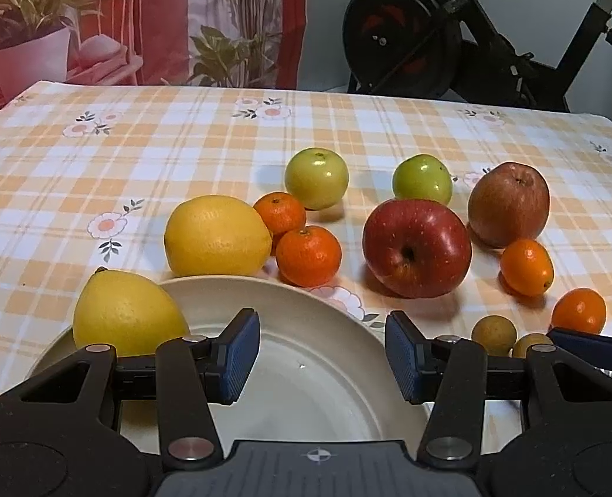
Input: which one closer to camera, the spot at pixel (463, 139) or the spot at pixel (174, 204)?
A: the spot at pixel (463, 139)
B: the spot at pixel (174, 204)
Output: B
Input: Compute the depth of the spot at pixel (230, 181) in camera coordinates.
A: 14.0 inches
B: 2.8 inches
C: 4.7 inches
D: 8.2 inches
Output: A
Input: Distance of the spot at pixel (72, 183) from the lens?
A: 27.6 inches
B: 19.2 inches
C: 13.4 inches
Output: C
Input: Nearer to camera: the spot at pixel (244, 129), or the spot at pixel (212, 213)?
A: the spot at pixel (212, 213)
B: the spot at pixel (244, 129)
Output: A
Input: How far is the spot at pixel (582, 196) from where the picture was taken?
A: 14.9 inches
B: 23.3 inches
Output: A
